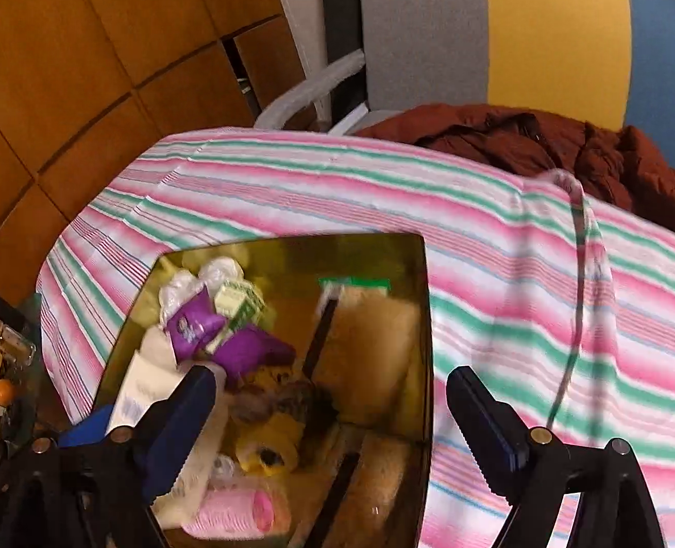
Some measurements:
(1) Along the viewing direction, how far away is the purple packet near x=249, y=352?
Solution: About 23.7 cm.
(2) How far does the pink roll near x=239, y=511 lie from the point of view of this shot?
Solution: About 14.9 cm.
(3) How far off is the rust-brown garment near x=563, y=146 from whoever took this picture?
Solution: About 51.6 cm.
(4) How far is the pink roll near x=239, y=511 from the brown sponge near x=373, y=357?
Solution: About 14.3 cm.
(5) The point at x=484, y=232 or the brown sponge near x=373, y=357: which one is farther away from the camera?
Solution: The point at x=484, y=232.
(6) What is the true 3D distance from the striped cloth near x=563, y=305 to the point at x=484, y=232?
Solution: About 10.9 cm.
(7) The striped cloth near x=563, y=305 vs the point at x=84, y=211: is the first one farther from the camera? Reply YES or NO.
Solution: NO.
(8) The point at x=129, y=194 and the point at x=110, y=406: which one is nearer to the camera?
Solution: The point at x=110, y=406.
